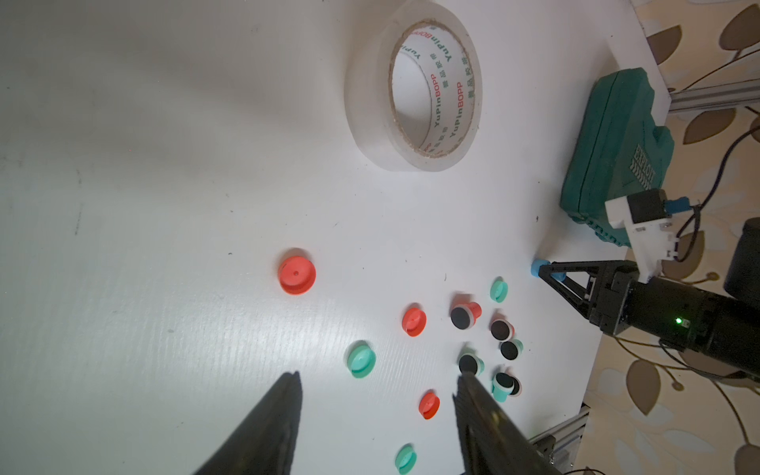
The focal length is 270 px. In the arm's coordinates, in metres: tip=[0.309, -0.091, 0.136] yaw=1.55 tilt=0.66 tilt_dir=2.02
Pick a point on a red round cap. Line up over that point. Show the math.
Red round cap: pixel (297, 272)
Going straight down, the gripper lands at: (285, 285)
Gap right in the image ≈ 0.009 m
Gap up in the image ≈ 0.007 m
Image right, in the arm's axes = (cos(yaw), sin(yaw)) = (cos(1.55), sin(1.55)) = (0.021, 1.000)
Image up, in the arm's axes = (-sin(yaw), cos(yaw)) = (-1.000, 0.021)
Move = gap right × image right + gap up × image up = 0.009 × (0.021, 1.000) + 0.007 × (-1.000, 0.021) = (-0.007, 0.009) m
Goal = tip + move = (0.309, -0.091) + (-0.007, 0.009) = (0.302, -0.082) m
Length of the move = √((-0.007)² + 0.009²) = 0.011 m
Lined up to begin with (within 0.02 m)? 0.011 < 0.02, so yes
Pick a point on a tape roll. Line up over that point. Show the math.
Tape roll: pixel (413, 78)
Going straight down, the gripper lands at: (285, 285)
Gap right in the image ≈ 0.113 m
Gap up in the image ≈ 0.148 m
Image right, in the arm's axes = (cos(yaw), sin(yaw)) = (cos(1.55), sin(1.55)) = (0.021, 1.000)
Image up, in the arm's axes = (-sin(yaw), cos(yaw)) = (-1.000, 0.021)
Move = gap right × image right + gap up × image up = 0.113 × (0.021, 1.000) + 0.148 × (-1.000, 0.021) = (-0.146, 0.116) m
Goal = tip + move = (0.309, -0.091) + (-0.146, 0.116) = (0.163, 0.025) m
Length of the move = √((-0.146)² + 0.116²) = 0.186 m
Lined up to begin with (within 0.02 m)? 0.186 ≥ 0.02, so no
